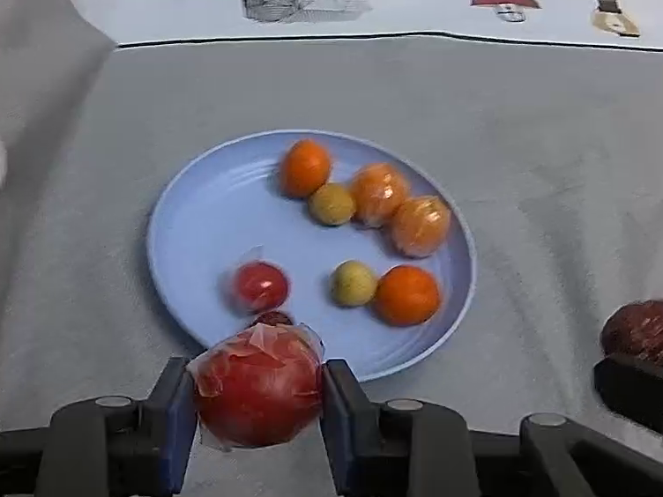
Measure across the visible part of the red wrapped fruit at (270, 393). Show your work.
Physical span ≈ 2.7 cm
Edge pixels: (230, 337), (299, 433)
Span in pixels = √((299 - 230)² + (433 - 337)²) = 118 px
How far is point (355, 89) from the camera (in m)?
0.536
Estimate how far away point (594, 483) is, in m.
0.081
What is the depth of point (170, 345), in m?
0.352
